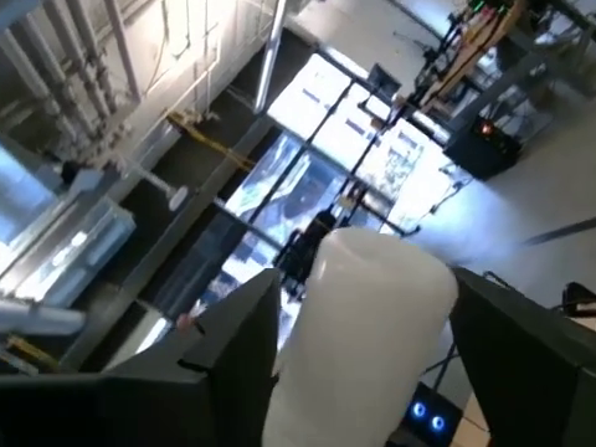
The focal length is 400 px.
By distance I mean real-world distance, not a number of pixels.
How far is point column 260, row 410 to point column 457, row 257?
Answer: approximately 3.39 m
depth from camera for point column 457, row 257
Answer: approximately 3.21 m
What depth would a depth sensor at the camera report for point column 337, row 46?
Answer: approximately 4.59 m
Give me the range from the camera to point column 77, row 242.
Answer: approximately 3.90 m
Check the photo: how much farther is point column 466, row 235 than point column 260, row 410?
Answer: approximately 3.20 m
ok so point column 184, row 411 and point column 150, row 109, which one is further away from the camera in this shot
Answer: point column 150, row 109
